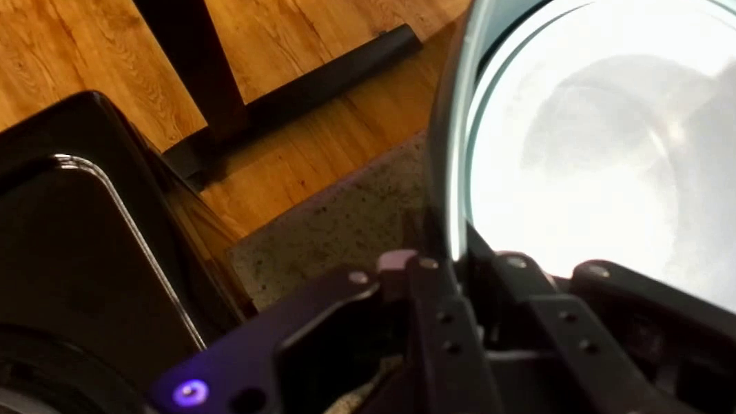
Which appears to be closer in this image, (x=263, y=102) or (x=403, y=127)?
(x=263, y=102)

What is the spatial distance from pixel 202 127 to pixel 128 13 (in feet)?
1.16

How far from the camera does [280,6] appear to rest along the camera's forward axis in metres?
1.22

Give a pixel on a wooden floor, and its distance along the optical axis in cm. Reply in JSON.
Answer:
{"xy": [292, 4], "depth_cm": 121.9}

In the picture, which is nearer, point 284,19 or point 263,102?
point 263,102

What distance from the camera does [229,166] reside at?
114.3cm

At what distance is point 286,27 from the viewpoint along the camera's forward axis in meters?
1.20

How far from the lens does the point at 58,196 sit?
0.785ft

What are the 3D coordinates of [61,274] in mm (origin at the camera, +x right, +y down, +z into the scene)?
(-143, 32, 232)

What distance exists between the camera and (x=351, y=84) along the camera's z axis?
1.14 m

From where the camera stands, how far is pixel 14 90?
1.14m

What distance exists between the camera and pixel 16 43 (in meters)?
1.16

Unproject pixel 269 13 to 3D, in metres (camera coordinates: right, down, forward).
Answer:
(-0.240, -0.470, 1.209)

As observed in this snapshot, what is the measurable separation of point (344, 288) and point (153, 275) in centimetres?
15.3

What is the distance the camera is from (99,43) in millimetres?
1176

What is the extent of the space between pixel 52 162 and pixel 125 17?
1135 millimetres

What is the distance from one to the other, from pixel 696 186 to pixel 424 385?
205mm
